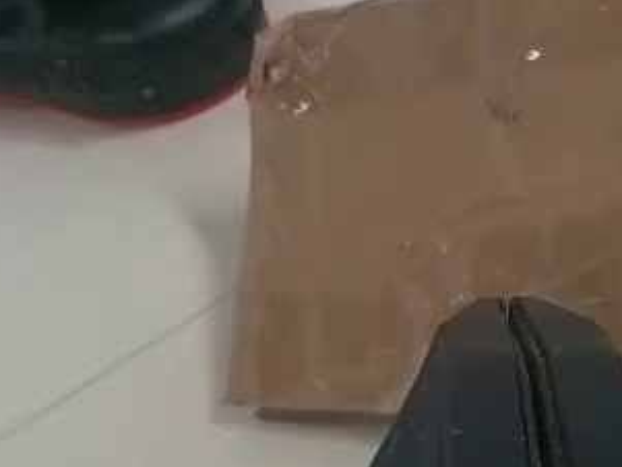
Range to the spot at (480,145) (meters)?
0.237 m
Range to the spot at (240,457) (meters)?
0.245 m
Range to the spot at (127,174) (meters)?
0.390 m
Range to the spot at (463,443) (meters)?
0.065 m
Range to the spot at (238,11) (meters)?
0.408 m
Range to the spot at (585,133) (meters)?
0.221 m
